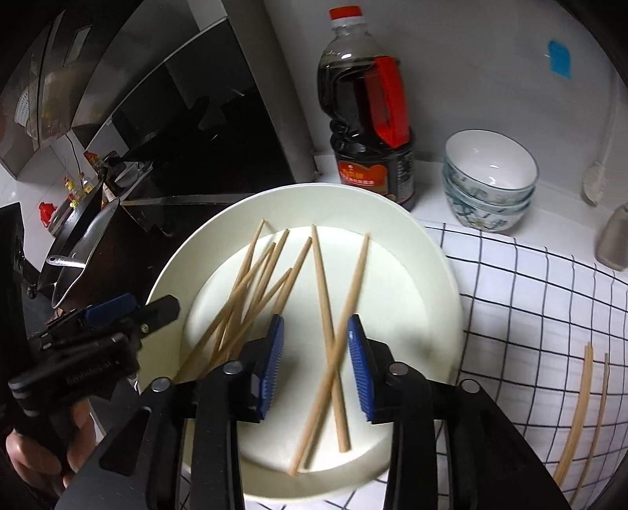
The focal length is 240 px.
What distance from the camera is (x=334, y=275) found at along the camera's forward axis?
9.58 inches

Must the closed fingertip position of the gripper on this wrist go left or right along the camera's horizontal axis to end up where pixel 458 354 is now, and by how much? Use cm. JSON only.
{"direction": "right", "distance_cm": 8.4}

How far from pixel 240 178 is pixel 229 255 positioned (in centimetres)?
16.1

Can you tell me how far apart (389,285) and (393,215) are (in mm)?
65

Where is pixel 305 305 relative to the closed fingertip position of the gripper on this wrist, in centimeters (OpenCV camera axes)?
(-1.0, 0.0, 10.3)

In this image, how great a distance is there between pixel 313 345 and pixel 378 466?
0.400 ft

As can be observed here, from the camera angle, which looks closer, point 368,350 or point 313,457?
point 368,350

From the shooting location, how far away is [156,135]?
34.8 cm

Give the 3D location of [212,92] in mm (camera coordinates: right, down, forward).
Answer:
(-138, -237, 240)

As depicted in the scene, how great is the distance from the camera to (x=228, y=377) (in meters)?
0.068

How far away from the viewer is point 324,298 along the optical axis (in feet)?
0.745

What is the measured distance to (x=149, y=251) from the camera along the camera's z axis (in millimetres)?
288

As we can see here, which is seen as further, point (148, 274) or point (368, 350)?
point (148, 274)

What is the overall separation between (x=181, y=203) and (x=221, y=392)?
561 mm

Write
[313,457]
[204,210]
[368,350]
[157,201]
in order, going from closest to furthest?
[368,350] → [313,457] → [204,210] → [157,201]

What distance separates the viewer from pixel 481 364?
0.172 m

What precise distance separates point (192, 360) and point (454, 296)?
0.833 ft

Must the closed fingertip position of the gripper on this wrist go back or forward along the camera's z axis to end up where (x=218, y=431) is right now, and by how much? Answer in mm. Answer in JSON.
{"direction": "back", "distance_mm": 82}

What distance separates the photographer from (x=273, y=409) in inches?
7.11

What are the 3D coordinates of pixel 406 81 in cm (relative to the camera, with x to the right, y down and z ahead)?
(11.5, -23.5, 22.1)

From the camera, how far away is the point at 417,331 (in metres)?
0.189

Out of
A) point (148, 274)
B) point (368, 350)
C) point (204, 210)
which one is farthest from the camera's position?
point (204, 210)

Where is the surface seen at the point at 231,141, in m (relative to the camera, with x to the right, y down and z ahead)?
(-0.126, -0.190, 0.312)

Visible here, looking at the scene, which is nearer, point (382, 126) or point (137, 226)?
point (382, 126)

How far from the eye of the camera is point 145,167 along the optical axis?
0.872m

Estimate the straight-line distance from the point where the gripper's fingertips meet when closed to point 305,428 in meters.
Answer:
0.102

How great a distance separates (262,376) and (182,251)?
0.228 metres
